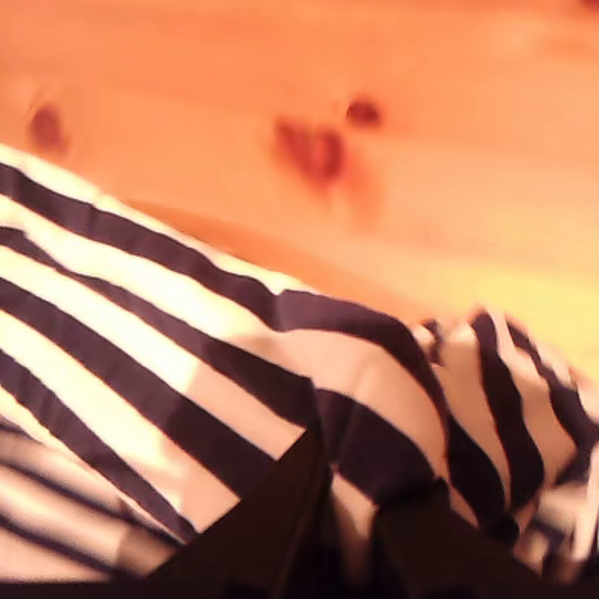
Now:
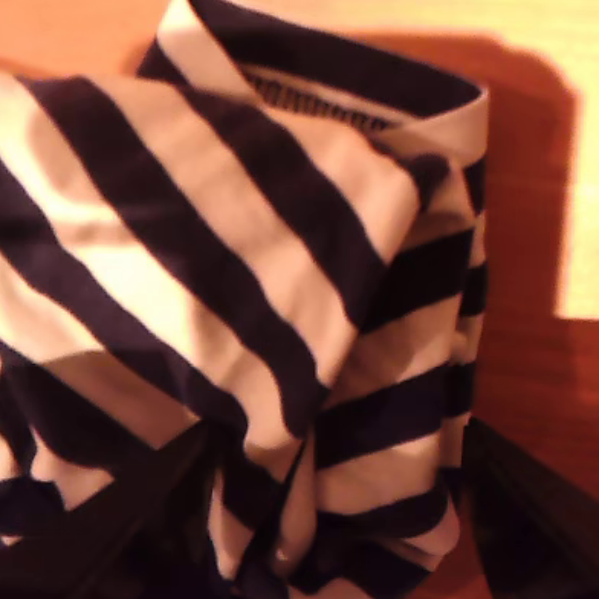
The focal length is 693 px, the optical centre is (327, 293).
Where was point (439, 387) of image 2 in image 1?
moved
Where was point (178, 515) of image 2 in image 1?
on the gripper
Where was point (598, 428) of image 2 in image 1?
out of view
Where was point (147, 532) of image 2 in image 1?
on the gripper
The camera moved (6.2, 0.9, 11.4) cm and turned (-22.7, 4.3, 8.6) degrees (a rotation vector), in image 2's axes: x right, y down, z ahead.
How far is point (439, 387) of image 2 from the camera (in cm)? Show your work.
Match in image 1: it moved, so can't triangulate
Depth by eye ≈ 12.0 cm
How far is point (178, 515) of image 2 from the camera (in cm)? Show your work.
Match in image 1: it moves with the camera, so can't triangulate
Depth by eye ≈ 10.6 cm
